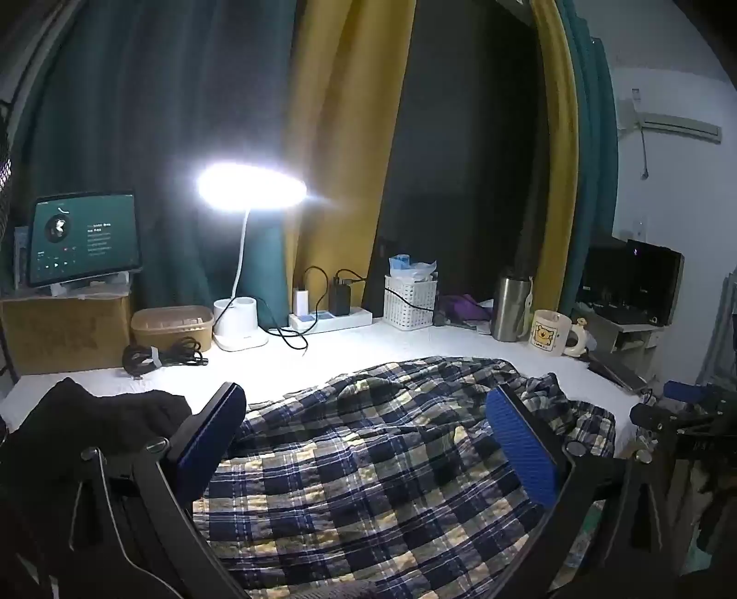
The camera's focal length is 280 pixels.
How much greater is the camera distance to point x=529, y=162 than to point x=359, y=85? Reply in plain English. 354 mm farther.
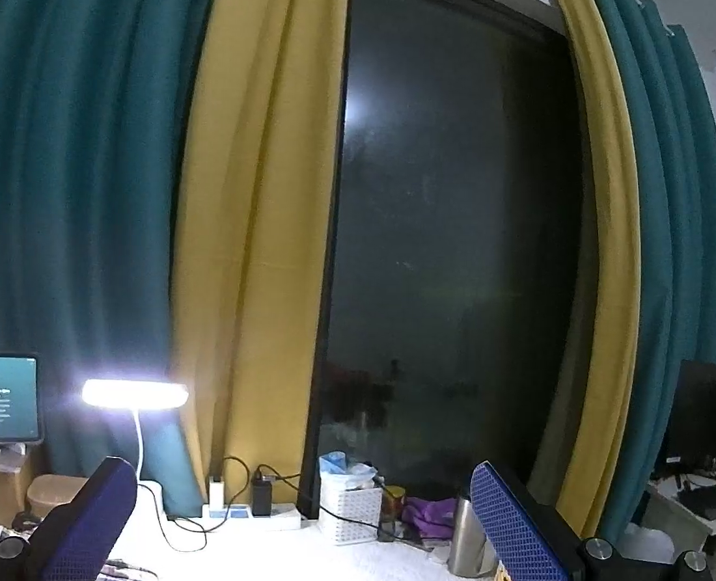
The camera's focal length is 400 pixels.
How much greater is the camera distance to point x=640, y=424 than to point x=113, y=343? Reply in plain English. 172 mm farther.
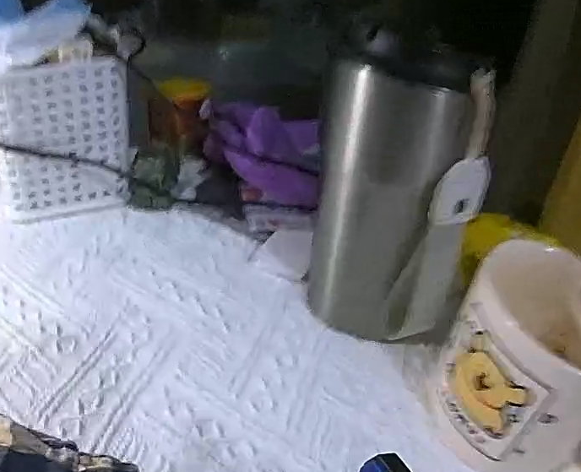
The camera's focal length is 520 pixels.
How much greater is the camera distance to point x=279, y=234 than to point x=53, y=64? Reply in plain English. 56 mm farther.
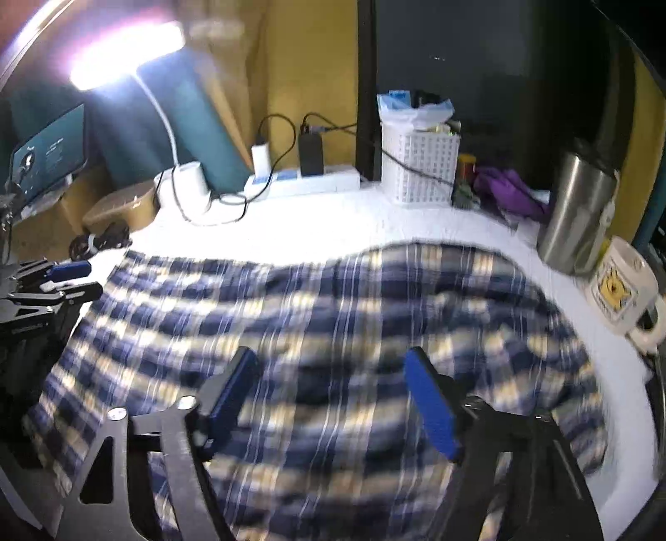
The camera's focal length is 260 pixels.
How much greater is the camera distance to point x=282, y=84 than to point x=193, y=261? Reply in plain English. 50 mm farther.
